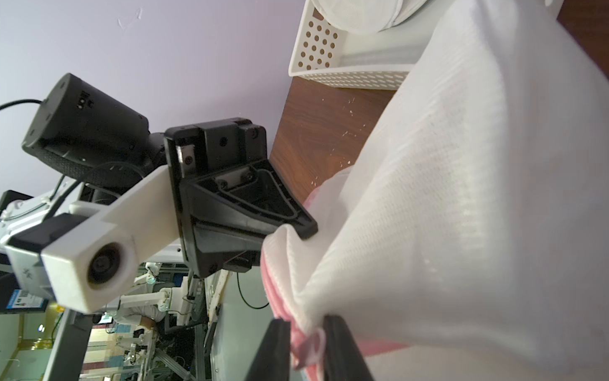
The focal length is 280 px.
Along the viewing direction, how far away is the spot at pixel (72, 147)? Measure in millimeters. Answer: The spot at pixel (72, 147) has a depth from the camera of 190 millimeters.
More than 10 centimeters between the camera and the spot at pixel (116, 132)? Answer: Yes
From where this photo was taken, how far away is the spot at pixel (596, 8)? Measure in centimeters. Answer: Measured from the camera, the spot at pixel (596, 8) is 18.9 centimeters away.
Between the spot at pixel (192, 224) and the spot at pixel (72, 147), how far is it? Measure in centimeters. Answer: A string stretched from the spot at pixel (72, 147) to the spot at pixel (192, 224) would measure 10.1 centimeters.
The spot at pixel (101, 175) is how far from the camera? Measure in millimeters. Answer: Along the camera's viewing axis, the spot at pixel (101, 175) is 214 millimeters out.
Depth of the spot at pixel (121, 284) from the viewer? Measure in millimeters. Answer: Seen from the camera, the spot at pixel (121, 284) lies at a depth of 148 millimeters.
